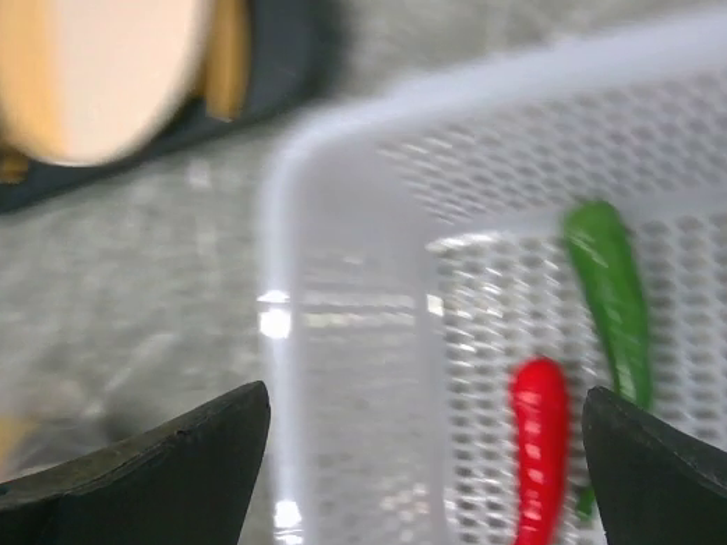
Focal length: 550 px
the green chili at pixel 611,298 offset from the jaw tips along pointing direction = 95 millimetres.
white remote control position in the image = No white remote control visible.
